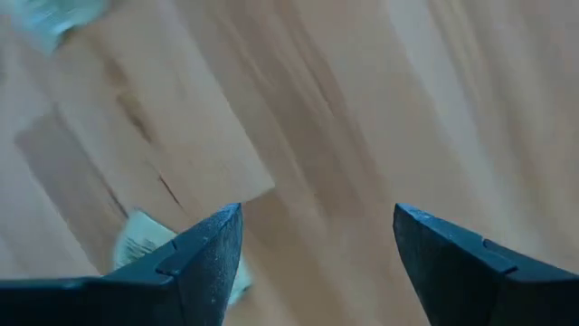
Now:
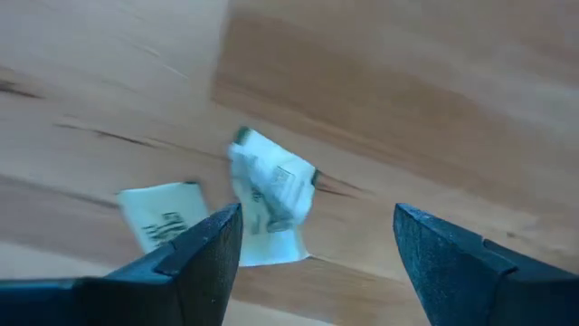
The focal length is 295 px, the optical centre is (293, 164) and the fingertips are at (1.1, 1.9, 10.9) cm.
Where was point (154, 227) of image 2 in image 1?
[136, 244]
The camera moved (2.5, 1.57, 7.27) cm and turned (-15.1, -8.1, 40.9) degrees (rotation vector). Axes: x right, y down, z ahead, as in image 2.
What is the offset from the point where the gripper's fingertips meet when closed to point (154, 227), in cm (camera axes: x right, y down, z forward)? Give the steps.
In image 1: (136, 244)
Lens distortion: small
Without the rotation = (136, 244) rotated by (15.1, 8.1, -40.9) degrees = (246, 228)
Shift in x = 246 − 154 = 92 px
Pixels from centre = 246 − 293 = -47 px
Depth = (focal length × move right − pixels from centre × move ahead) ÷ shift = (295 × 2.5 − (-47) × 7.27) ÷ 92 = (737.5 − (-341.69)) ÷ 92 = 1079.19 ÷ 92 = 11.7 cm
Right of the camera = (x − centre x) × depth ÷ focal length = (154 − 293) × 11.7 ÷ 295 = -5.5 cm
Down from the camera = (y − centre y) × depth ÷ focal length = (227 − 164) × 11.7 ÷ 295 = 2.5 cm
Offset = (right, down, depth) − fingertips = (-5.5, 2.5, 11.7) − (1.1, 1.9, 10.9) = (-6.6, 0.6, 0.8) cm
Between the fingers? no
